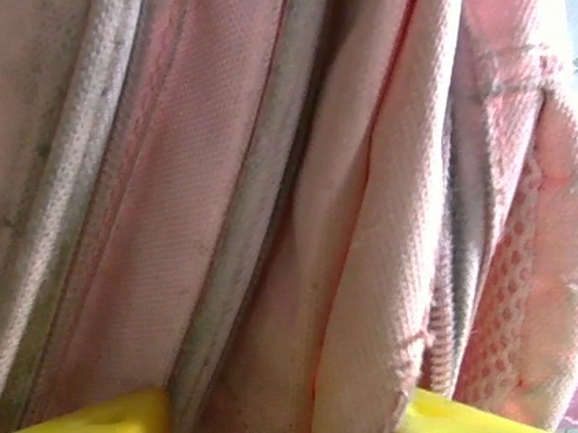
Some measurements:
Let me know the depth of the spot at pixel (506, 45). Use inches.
I'd estimate 3.2 inches.
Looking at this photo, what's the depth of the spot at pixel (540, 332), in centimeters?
The camera is 9.2 centimeters from the spot at pixel (540, 332).
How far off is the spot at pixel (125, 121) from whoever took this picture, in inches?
I'd say 3.1 inches.
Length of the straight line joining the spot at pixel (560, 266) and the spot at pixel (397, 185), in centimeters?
The distance is about 3.7 centimeters.
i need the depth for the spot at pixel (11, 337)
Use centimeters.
7.6 centimeters, roughly.
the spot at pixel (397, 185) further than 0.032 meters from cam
yes
